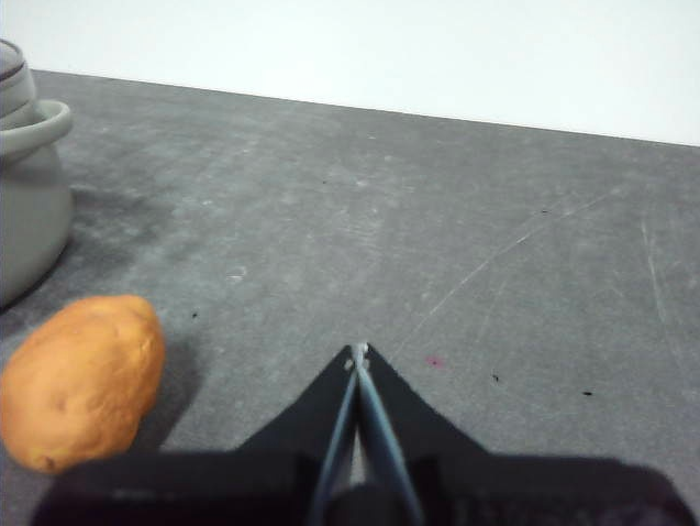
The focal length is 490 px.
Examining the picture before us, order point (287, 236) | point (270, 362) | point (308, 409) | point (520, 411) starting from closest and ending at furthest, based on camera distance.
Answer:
point (308, 409) < point (520, 411) < point (270, 362) < point (287, 236)

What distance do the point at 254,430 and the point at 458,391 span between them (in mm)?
116

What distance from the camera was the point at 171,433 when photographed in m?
0.254

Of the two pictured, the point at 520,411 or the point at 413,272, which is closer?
the point at 520,411

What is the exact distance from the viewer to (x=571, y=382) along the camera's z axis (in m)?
0.296

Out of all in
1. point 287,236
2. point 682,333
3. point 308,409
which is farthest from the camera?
point 287,236

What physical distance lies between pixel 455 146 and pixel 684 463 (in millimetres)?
460

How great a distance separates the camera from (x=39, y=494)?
0.223 m

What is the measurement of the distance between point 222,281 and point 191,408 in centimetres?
11.6

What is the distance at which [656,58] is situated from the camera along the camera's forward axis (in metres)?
0.636

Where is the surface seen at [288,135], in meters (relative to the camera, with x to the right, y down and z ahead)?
(-0.078, -0.161, 0.630)

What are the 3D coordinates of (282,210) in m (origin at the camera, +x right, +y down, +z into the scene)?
(-0.062, -0.049, 0.461)

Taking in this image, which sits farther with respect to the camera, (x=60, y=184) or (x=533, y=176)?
(x=533, y=176)

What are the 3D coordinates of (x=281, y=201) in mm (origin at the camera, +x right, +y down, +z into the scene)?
(-65, -59, 476)

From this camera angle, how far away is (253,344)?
0.309 meters

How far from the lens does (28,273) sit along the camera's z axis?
12.23 inches

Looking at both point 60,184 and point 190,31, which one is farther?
point 190,31

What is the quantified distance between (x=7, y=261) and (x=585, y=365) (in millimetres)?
352

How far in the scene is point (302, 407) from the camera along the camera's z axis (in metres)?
0.093

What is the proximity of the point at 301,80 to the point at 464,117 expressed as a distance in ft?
0.828

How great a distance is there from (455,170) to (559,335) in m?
0.284

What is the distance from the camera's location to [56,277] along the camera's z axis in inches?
14.03

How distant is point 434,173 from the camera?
0.556m
